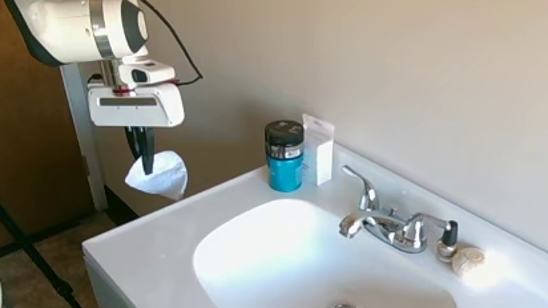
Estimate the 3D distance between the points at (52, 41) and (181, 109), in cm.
23.1
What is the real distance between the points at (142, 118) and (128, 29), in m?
0.186
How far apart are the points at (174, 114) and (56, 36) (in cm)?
22.0
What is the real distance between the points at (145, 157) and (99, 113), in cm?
12.2
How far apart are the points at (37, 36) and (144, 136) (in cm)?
25.4
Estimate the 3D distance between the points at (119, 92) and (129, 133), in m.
0.086
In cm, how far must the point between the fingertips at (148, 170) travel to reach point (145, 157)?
3.5
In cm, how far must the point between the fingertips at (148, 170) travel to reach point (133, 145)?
5.6
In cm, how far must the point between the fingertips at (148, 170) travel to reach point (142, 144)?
6.0
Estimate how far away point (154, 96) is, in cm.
91.6
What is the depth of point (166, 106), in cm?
91.0
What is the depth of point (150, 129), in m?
0.976
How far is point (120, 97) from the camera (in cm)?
95.3
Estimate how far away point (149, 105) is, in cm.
92.9
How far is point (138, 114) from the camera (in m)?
0.946
